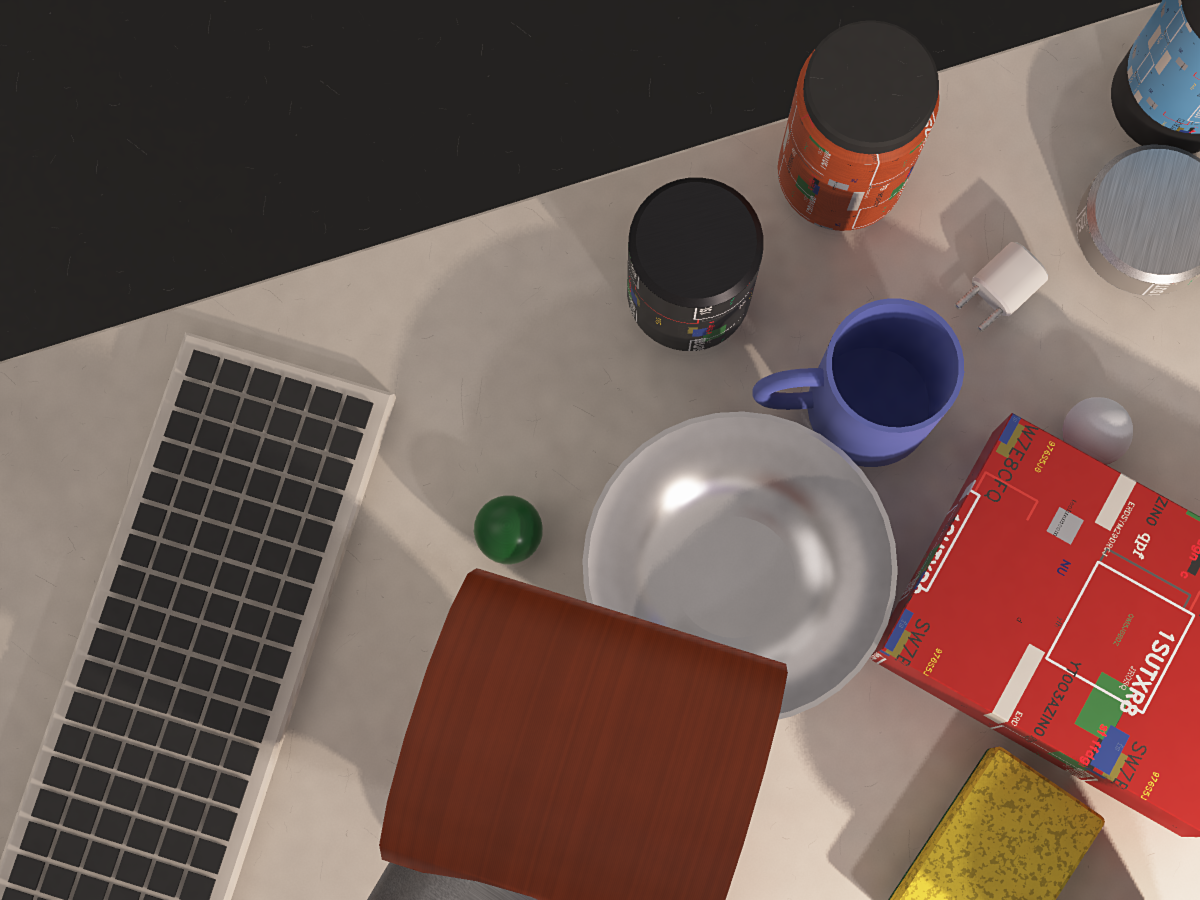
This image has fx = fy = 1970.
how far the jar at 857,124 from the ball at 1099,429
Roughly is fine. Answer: ~9 in.
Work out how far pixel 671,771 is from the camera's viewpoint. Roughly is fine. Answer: ~22 in.
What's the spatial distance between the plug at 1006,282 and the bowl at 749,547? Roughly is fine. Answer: ~9 in.
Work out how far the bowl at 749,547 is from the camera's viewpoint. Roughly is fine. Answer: ~45 in.
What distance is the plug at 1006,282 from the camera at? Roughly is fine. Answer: ~46 in.
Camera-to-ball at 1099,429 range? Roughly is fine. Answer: ~44 in.
